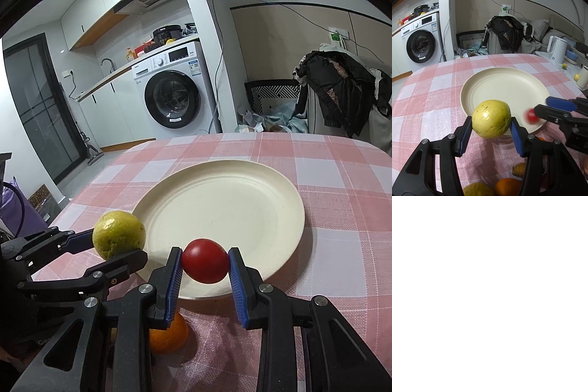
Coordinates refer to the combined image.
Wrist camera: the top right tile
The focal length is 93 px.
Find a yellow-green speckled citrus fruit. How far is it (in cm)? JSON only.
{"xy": [491, 119], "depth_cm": 9.1}
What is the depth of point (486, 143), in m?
0.139
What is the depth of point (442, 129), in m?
0.151
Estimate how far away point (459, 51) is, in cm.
113.7
